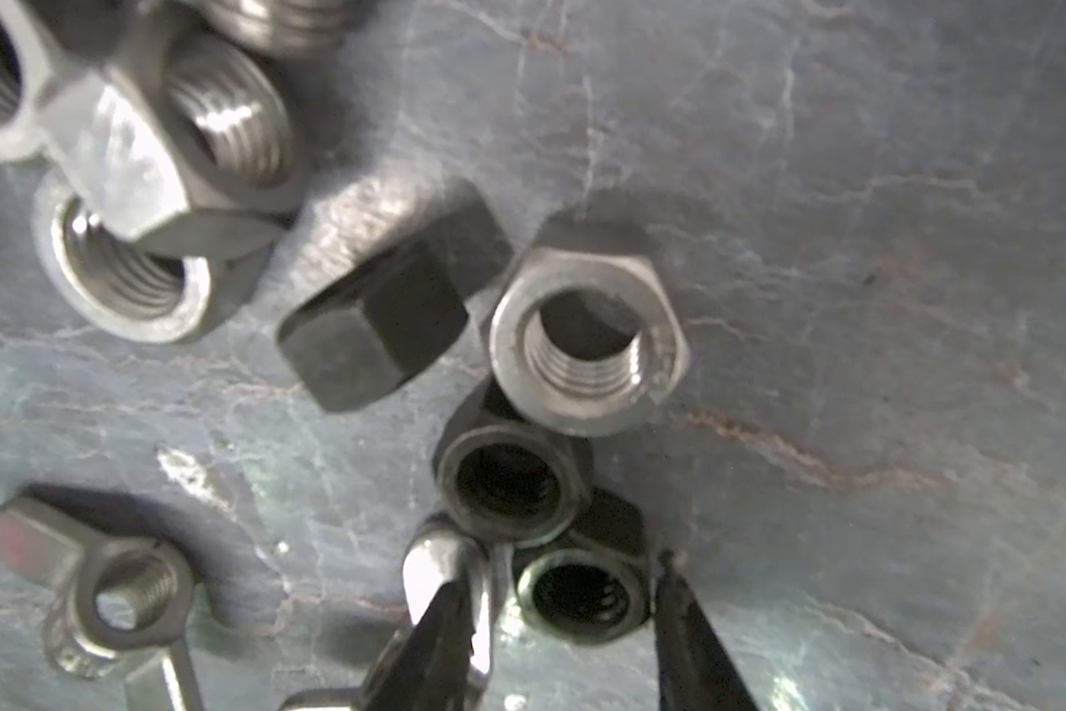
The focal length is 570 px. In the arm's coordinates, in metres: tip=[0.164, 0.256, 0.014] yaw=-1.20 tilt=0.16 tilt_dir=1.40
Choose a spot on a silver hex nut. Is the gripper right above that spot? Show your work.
Silver hex nut: at (587, 335)
Where the gripper would land: (553, 615)
Error right in the picture ~ 0.004 m
Error up in the picture ~ 0.046 m
Picture right, in the arm's axes = (cos(yaw), sin(yaw)) = (cos(-1.20), sin(-1.20)) = (0.362, -0.932)
Picture up, in the arm's axes = (-sin(yaw), cos(yaw)) = (0.932, 0.362)
Move = error right * picture right + error up * picture up = 0.004 * (0.362, -0.932) + 0.046 * (0.932, 0.362) = (0.044, 0.013) m
Goal = tip + move = (0.164, 0.256) + (0.044, 0.013) = (0.208, 0.269) m
Distance to move = sqrt(0.044**2 + 0.013**2) = 0.046 m
Lined up (within 0.02 m)? 0.046 >= 0.02, so no
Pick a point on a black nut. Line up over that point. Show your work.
Black nut: at (583, 595)
Where the gripper would land: (553, 615)
Error right in the picture ~ 0.004 m
Error up in the picture ~ 0.005 m
Picture right, in the arm's axes = (cos(yaw), sin(yaw)) = (cos(-1.20), sin(-1.20)) = (0.362, -0.932)
Picture up, in the arm's axes = (-sin(yaw), cos(yaw)) = (0.932, 0.362)
Move = error right * picture right + error up * picture up = 0.004 * (0.362, -0.932) + 0.005 * (0.932, 0.362) = (0.006, -0.002) m
Goal = tip + move = (0.164, 0.256) + (0.006, -0.002) = (0.170, 0.254) m
Distance to move = sqrt(0.006**2 + (-0.002)**2) = 0.006 m
Already lined up (within 0.02 m)? 0.006 < 0.02, so yes
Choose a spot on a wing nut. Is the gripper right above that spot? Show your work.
Wing nut: at (442, 554)
Where the gripper would land: (553, 615)
Error right in the picture ~ -0.020 m
Error up in the picture ~ 0.007 m
Picture right, in the arm's axes = (cos(yaw), sin(yaw)) = (cos(-1.20), sin(-1.20)) = (0.362, -0.932)
Picture up, in the arm's axes = (-sin(yaw), cos(yaw)) = (0.932, 0.362)
Move = error right * picture right + error up * picture up = -0.020 * (0.362, -0.932) + 0.007 * (0.932, 0.362) = (-0.001, 0.021) m
Goal = tip + move = (0.164, 0.256) + (-0.001, 0.021) = (0.163, 0.277) m
Distance to move = sqrt((-0.001)**2 + 0.021**2) = 0.021 m
Lined up (within 0.02 m)? 0.021 >= 0.02, so no
